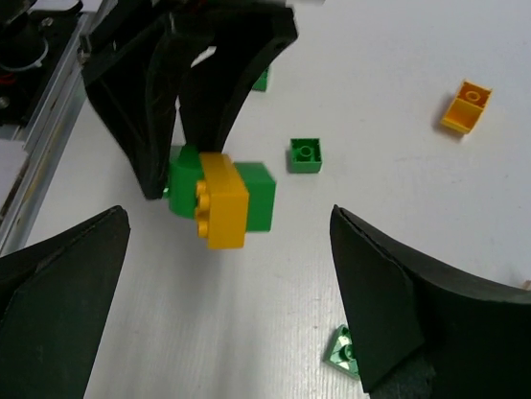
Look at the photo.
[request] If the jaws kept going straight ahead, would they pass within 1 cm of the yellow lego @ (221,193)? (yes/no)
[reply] No.
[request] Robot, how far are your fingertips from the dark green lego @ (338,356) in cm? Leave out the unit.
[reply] 22.7
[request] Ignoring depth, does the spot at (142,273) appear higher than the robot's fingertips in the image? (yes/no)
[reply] No.
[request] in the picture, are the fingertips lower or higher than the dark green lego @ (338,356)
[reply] Higher.
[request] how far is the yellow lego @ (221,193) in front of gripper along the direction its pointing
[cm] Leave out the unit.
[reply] 2.9
